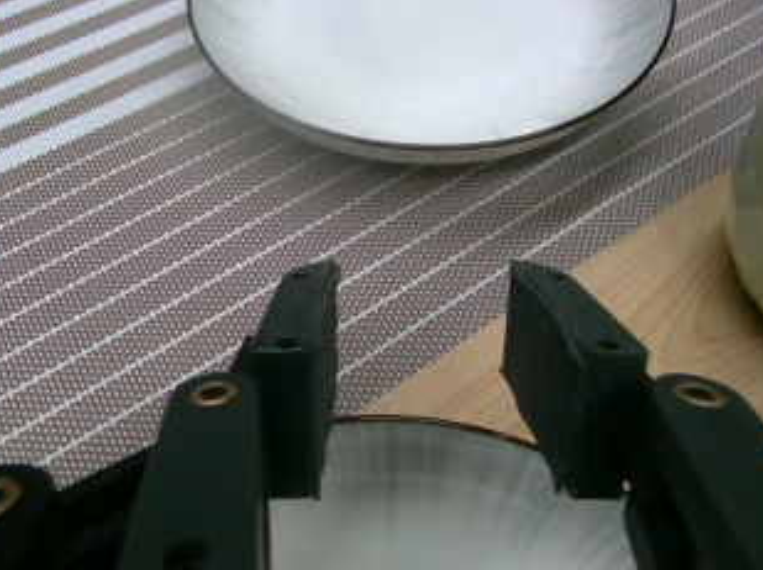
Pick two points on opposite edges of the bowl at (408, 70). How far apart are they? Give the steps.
Real size ≈ 14.3 cm
Edges: (218, 70), (648, 70)
Size in the image = 648 − 218 = 430 px
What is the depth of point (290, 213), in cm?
19.0
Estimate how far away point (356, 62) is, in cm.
21.5
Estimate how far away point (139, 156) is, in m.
0.204
